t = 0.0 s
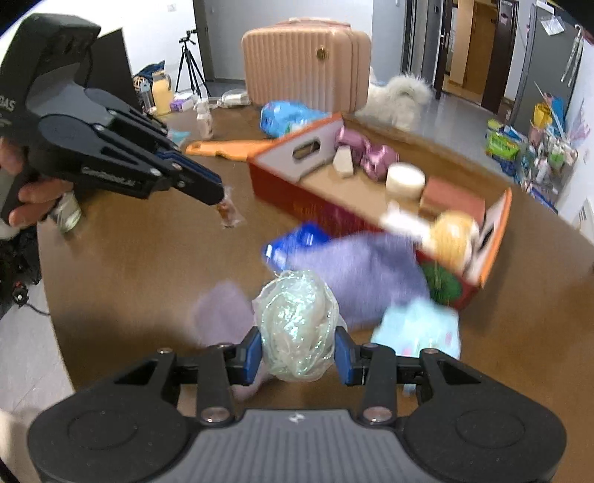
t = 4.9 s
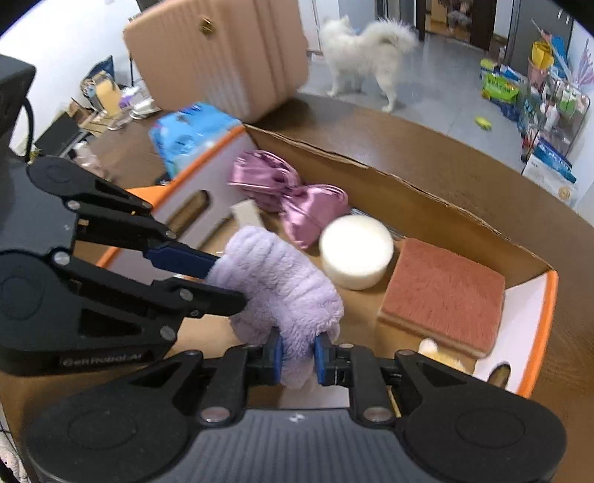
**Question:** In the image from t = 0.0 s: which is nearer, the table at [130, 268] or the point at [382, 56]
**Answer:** the table at [130, 268]

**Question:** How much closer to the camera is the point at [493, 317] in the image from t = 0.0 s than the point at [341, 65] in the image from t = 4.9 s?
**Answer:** 110.3 centimeters

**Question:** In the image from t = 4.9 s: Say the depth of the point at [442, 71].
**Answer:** 182.5 centimeters

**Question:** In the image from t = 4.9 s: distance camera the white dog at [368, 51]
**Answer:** 115.2 centimeters

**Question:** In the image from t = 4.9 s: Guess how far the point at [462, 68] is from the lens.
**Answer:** 186.3 centimeters

